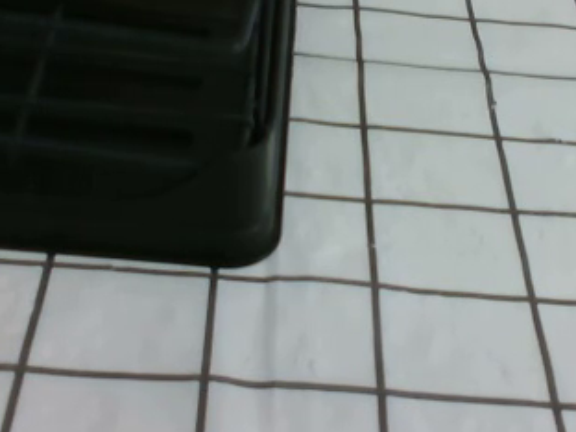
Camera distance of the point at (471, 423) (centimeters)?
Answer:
~33.6 centimeters
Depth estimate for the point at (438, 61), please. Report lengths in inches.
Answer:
~18.4 inches
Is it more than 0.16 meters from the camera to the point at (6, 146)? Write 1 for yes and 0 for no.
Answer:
1
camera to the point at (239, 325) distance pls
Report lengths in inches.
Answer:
~13.9 inches
